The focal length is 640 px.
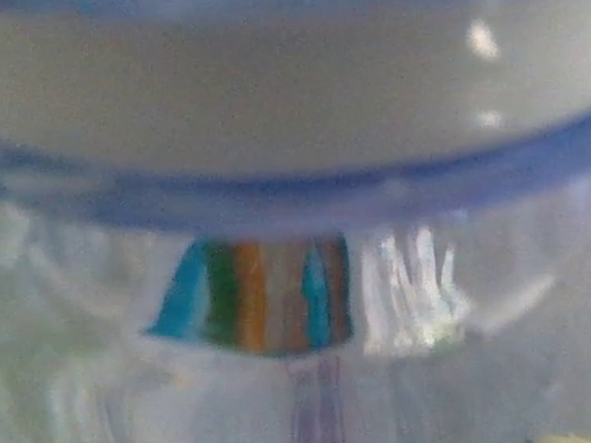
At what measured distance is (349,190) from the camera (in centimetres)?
19.0

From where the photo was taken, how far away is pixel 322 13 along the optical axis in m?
0.177

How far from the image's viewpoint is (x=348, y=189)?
0.624 feet

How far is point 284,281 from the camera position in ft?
0.618

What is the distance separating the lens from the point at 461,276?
19.5 cm

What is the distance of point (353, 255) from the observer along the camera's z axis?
19.3 centimetres

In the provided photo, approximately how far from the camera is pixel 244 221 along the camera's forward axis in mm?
188

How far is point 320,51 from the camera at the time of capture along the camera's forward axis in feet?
0.586

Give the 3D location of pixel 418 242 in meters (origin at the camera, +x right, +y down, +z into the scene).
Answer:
(0.038, 0.006, 0.196)

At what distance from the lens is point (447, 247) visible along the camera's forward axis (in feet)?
0.646
